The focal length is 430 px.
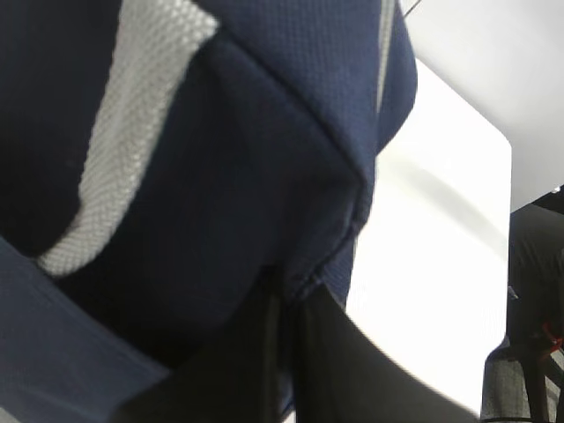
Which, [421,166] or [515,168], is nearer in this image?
[421,166]

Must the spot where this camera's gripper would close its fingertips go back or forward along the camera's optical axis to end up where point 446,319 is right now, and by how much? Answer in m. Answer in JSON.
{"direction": "forward", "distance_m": 0.295}

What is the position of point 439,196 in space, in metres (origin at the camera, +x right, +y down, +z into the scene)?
(0.190, 0.000, 0.524)

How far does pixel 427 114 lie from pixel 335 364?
0.610 meters

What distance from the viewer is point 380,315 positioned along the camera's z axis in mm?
377

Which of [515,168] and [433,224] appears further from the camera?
[515,168]

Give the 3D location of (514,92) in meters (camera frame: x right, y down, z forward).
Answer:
(0.364, -0.163, 0.685)

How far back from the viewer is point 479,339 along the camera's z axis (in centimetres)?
42.3

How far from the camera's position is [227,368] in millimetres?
70

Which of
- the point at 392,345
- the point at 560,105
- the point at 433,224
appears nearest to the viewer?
the point at 392,345

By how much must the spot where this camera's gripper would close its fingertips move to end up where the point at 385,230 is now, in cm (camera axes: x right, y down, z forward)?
(10.3, 0.2, 32.1)

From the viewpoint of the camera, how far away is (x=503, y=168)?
65.8 cm

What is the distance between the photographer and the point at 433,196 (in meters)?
0.518

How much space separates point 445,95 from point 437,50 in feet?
0.245

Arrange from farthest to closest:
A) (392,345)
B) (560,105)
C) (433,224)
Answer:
1. (560,105)
2. (433,224)
3. (392,345)

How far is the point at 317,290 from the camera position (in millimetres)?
102

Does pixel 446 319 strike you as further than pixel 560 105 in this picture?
No

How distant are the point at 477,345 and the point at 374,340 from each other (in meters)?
0.127

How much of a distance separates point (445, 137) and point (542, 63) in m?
0.190

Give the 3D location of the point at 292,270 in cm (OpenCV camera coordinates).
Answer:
(0.3, 1.9, 11.0)

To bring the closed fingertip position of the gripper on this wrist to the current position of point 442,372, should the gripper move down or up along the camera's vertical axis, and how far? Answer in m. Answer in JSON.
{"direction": "down", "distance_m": 0.121}

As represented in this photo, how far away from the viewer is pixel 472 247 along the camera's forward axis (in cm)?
50.2

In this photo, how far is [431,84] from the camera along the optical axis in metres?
0.694

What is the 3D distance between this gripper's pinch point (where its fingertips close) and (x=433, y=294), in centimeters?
34.4

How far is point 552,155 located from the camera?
705mm

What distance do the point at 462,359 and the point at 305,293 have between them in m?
0.360

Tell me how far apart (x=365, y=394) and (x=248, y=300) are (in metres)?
0.039
